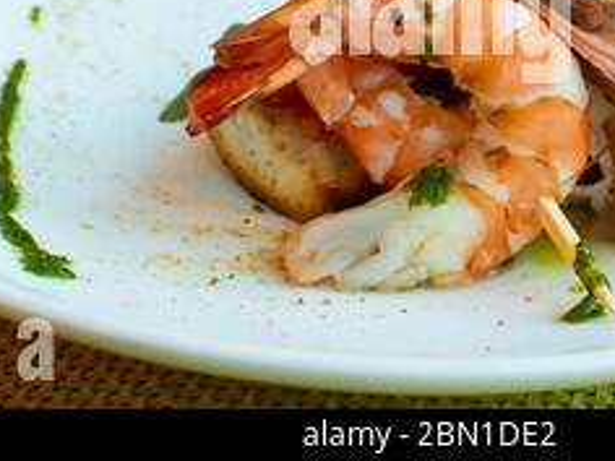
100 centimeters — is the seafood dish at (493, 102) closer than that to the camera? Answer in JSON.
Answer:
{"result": true}
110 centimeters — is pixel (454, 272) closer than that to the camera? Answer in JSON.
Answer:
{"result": true}
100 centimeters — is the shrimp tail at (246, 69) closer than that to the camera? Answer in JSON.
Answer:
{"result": true}
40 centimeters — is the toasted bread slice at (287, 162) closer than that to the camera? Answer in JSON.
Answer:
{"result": false}
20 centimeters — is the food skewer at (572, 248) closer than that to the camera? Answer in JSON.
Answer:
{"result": false}
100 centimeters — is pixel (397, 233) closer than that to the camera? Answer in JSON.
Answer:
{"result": true}
